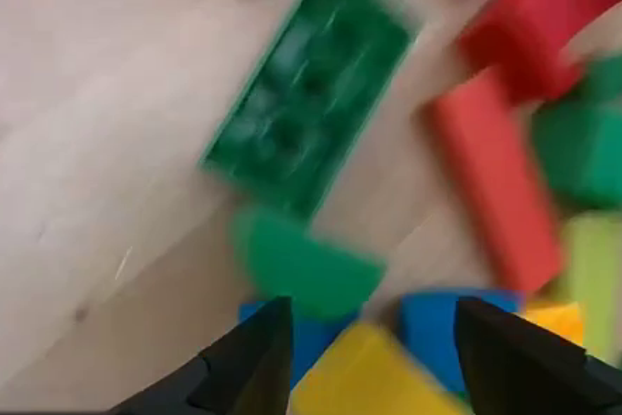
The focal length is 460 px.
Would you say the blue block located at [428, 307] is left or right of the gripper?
right
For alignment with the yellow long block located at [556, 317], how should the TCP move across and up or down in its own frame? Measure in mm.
right 70mm, down 23mm
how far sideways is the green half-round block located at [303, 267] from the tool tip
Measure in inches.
left 0.6in
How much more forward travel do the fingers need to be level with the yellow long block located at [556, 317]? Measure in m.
approx. 0.044m
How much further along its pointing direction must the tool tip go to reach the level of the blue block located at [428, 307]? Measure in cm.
approx. 3.0cm
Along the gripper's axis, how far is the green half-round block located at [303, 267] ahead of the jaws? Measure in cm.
approx. 1.2cm
